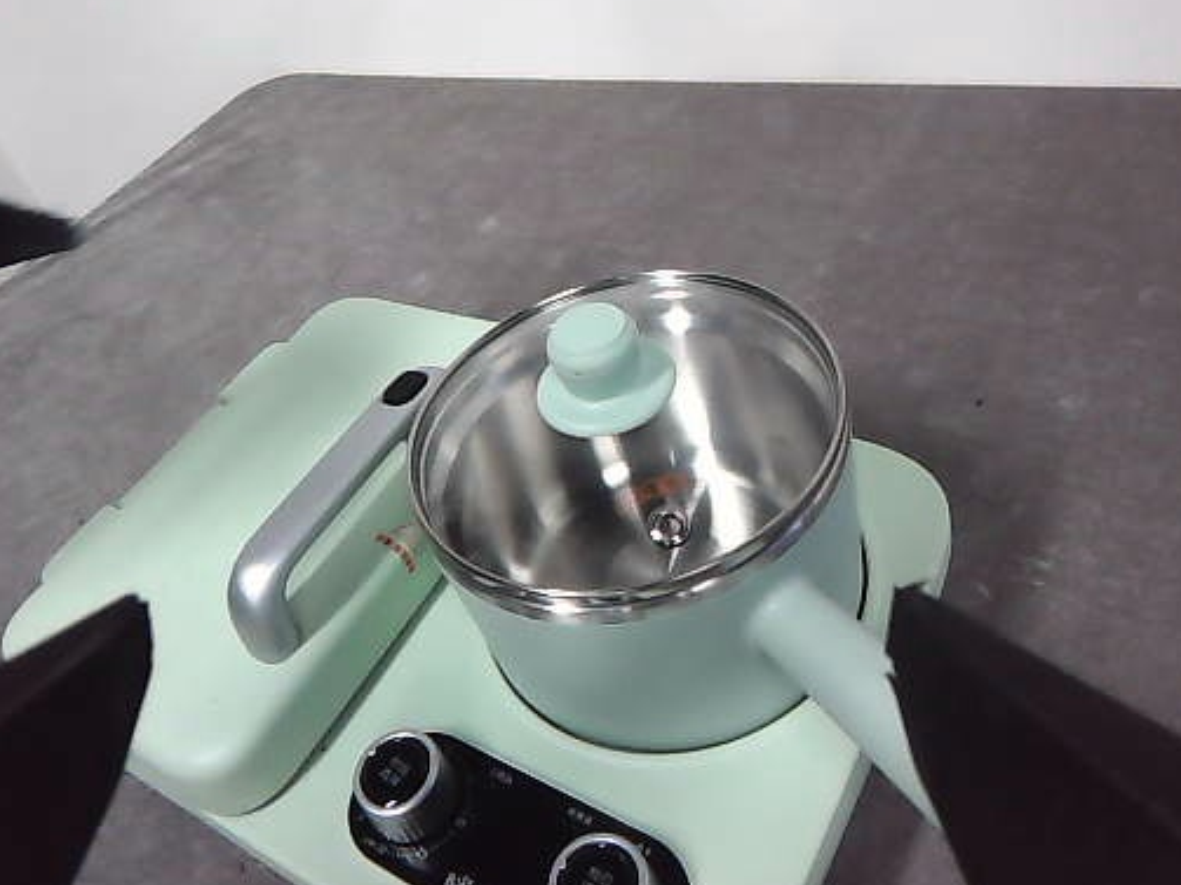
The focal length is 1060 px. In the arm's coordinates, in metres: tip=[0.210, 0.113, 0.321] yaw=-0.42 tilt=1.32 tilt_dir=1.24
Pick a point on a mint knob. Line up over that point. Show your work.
Mint knob: at (588, 369)
Going straight down, the gripper lands: below the picture
Error right in the picture ≈ -0.012 m
Error up in the picture ≈ 0.196 m
Picture right, in the arm's axes = (cos(yaw), sin(yaw)) = (cos(-0.42), sin(-0.42)) = (0.913, -0.408)
Picture up, in the arm's axes = (-sin(yaw), cos(yaw)) = (0.408, 0.913)
Move = error right * picture right + error up * picture up = -0.012 * (0.913, -0.408) + 0.196 * (0.408, 0.913) = (0.069, 0.184) m
New position = tip + move = (0.210, 0.113) + (0.069, 0.184) = (0.279, 0.297) m
Length of the move = sqrt(0.069^2 + 0.184^2) = 0.197 m
Lined up to begin with (within 0.02 m)? 0.197 >= 0.02, so no
